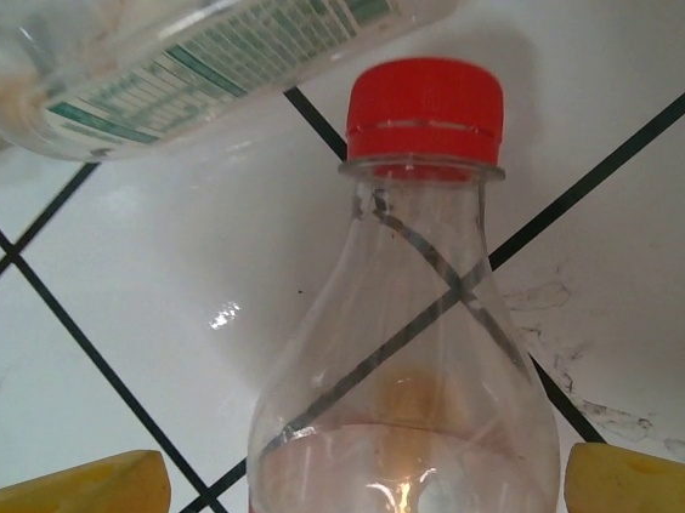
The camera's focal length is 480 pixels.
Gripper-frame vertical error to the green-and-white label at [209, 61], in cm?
up: 7.2
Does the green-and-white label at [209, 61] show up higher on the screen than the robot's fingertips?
yes
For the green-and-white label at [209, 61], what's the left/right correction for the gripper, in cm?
left: 3.1
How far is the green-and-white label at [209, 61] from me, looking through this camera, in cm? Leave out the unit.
9.4
